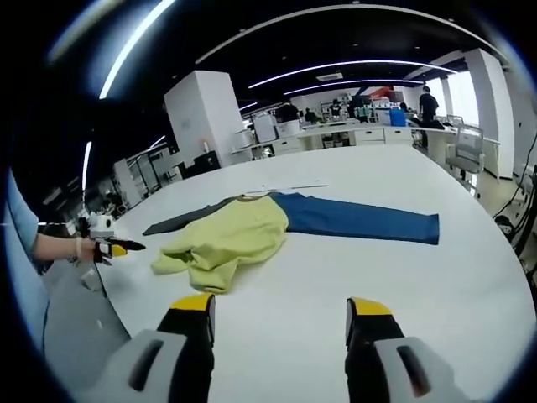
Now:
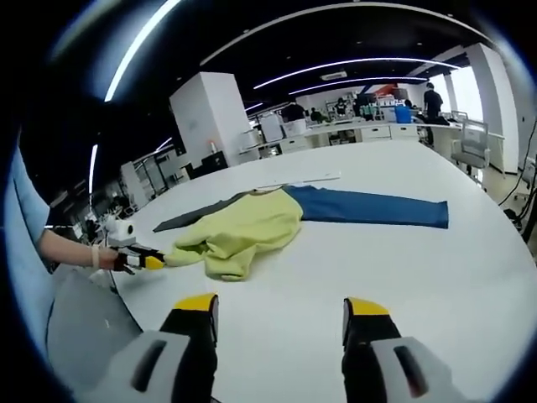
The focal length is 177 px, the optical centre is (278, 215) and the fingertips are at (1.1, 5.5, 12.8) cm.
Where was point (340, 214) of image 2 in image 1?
[326, 226]
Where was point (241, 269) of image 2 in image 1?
[222, 282]
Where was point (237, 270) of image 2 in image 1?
[219, 282]
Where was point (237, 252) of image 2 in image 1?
[221, 264]
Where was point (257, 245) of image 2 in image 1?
[239, 258]
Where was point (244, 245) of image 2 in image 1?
[227, 257]
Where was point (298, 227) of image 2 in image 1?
[282, 239]
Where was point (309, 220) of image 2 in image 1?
[294, 231]
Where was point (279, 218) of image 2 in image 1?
[264, 228]
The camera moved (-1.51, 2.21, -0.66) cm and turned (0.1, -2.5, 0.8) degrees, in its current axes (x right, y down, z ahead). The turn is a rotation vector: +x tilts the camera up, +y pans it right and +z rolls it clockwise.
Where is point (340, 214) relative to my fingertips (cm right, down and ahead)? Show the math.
Match in image 1: (326, 226)
Lens distortion: small
Corrected for the turn = (326, 226) rotated by (-0.1, 2.5, -0.8) degrees = (335, 226)
Shift in y = 226 − 214 = 12 px
Pixels from centre = 226 − 215 = 11 px
Depth = (focal length × move down − pixels from centre × move ahead) / shift = (177 × 2.21 − 11 × (-0.66)) / 12 = (391.17 − (-7.26)) / 12 = 398.43 / 12 = 33.2 cm
Right of the camera ≈ 12.1 cm
Down from the camera ≈ -0.3 cm
Offset = (right, down, depth) − fingertips = (12.1, -0.3, 33.2) − (1.1, 5.5, 12.8) = (11.0, -5.8, 20.4) cm
Would the fingertips close on that exact spot? no
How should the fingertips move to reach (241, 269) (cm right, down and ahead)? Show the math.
Match in image 1: (222, 282)
Lens distortion: too large to triangulate
Depth by eye ≈ 26.7 cm
Right of the camera ≈ -5.8 cm
Down from the camera ≈ 8.5 cm
Offset = (right, down, depth) − fingertips = (-5.8, 8.5, 26.7) − (1.1, 5.5, 12.8) = (-6.9, 3.0, 13.9) cm
Would the fingertips close on that exact spot? no
